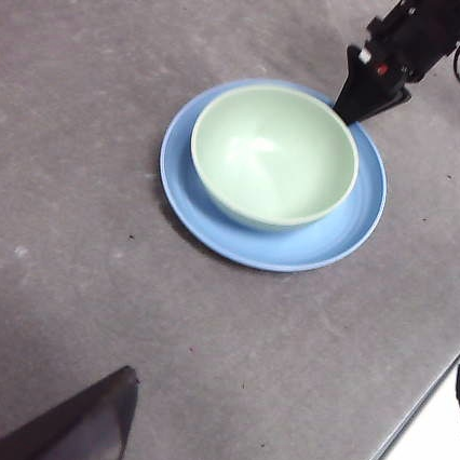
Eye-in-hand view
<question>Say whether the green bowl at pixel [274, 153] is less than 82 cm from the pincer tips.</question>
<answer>Yes</answer>
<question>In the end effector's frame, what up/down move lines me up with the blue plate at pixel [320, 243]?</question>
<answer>Down 7.0 cm</answer>
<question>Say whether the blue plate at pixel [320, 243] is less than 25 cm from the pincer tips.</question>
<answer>No</answer>
